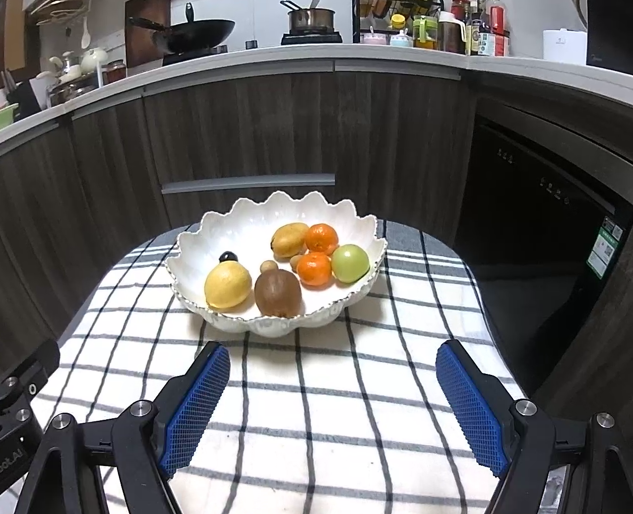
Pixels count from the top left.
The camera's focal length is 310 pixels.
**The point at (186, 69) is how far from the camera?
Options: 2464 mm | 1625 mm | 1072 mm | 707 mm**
707 mm

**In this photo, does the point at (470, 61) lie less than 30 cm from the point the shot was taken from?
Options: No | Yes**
No

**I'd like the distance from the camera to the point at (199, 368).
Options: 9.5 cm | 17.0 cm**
9.5 cm

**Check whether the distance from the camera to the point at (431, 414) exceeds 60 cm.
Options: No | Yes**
No

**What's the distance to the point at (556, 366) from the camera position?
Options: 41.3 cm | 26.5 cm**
41.3 cm

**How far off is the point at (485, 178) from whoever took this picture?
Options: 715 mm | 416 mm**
715 mm

